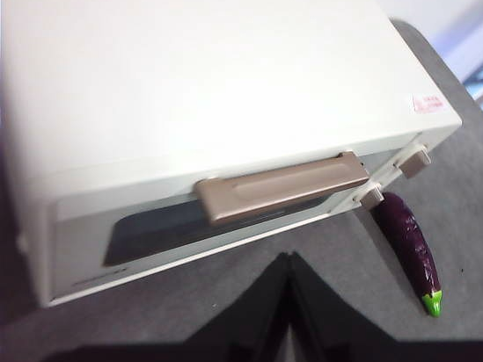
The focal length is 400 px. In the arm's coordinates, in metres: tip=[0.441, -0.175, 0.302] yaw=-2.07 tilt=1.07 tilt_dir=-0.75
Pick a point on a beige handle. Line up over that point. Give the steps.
Beige handle: pixel (280, 185)
Where the gripper would land: (217, 351)
Gap right in the picture: about 0.031 m
Gap up in the picture: about 0.107 m
Picture right, in the arm's axes = (cos(yaw), sin(yaw)) = (cos(-2.07), sin(-2.07)) = (-0.479, -0.878)
Picture up, in the arm's axes = (-sin(yaw), cos(yaw)) = (0.878, -0.479)
Move = gap right * picture right + gap up * picture up = 0.031 * (-0.479, -0.878) + 0.107 * (0.878, -0.479) = (0.079, -0.078) m
New position = tip + move = (0.441, -0.175) + (0.079, -0.078) = (0.520, -0.253) m
Distance to move = sqrt(0.079^2 + (-0.078)^2) = 0.111 m
Lined up before the move (within 0.02 m)? 0.111 >= 0.02, so no
